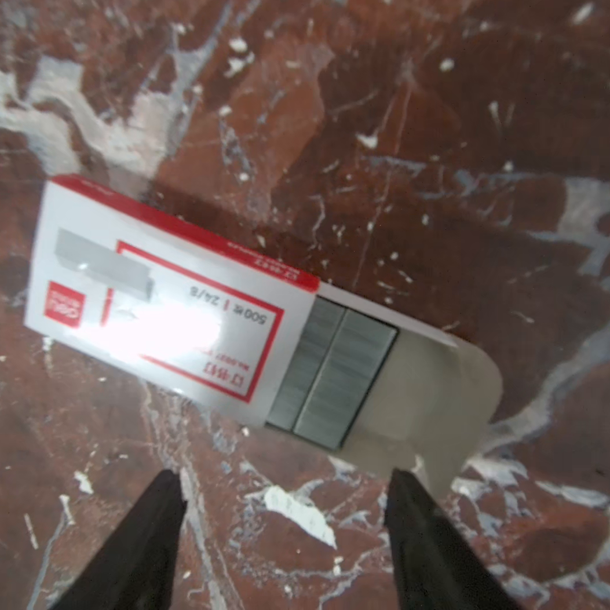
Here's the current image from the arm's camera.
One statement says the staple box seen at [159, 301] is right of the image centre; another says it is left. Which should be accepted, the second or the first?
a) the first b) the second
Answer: b
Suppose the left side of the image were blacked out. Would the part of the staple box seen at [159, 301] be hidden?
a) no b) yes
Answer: b
